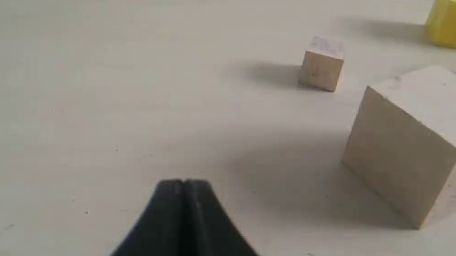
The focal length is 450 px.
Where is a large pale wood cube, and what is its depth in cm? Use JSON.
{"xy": [413, 144], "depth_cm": 31.5}
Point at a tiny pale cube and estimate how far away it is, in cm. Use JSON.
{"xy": [321, 62], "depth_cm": 46.0}
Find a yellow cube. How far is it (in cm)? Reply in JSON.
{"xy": [452, 17], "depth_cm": 54.3}
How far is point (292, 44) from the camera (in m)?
0.553
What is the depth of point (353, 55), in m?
0.535
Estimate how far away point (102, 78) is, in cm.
47.4
